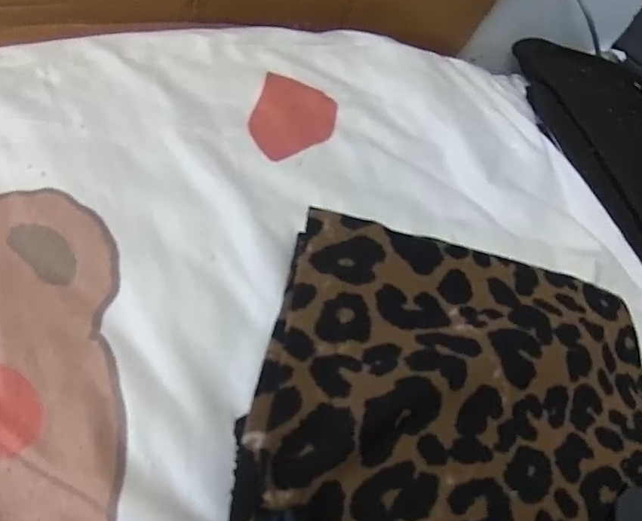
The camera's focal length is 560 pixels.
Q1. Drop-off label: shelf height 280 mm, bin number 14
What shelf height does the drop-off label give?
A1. 280 mm

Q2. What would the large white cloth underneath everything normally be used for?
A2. Covering a bed

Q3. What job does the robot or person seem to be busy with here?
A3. It looks like folding or handling a piece of fabric on a bed.

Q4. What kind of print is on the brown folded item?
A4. Black leopard spots

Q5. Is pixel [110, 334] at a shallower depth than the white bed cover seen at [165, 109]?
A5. Yes.

